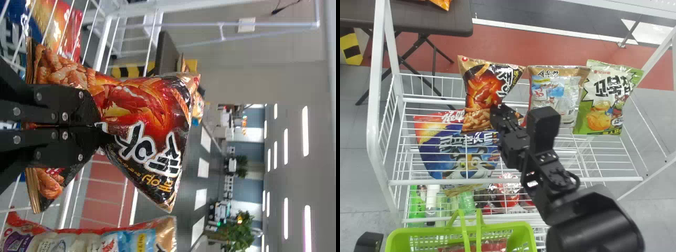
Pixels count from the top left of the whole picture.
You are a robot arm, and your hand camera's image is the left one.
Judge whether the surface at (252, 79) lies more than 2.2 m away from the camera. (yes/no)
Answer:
No.
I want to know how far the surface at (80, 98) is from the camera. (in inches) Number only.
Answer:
5.4
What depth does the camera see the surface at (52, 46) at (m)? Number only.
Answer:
0.302
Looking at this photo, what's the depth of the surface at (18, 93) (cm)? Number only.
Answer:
9.6
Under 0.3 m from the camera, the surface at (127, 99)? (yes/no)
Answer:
Yes.
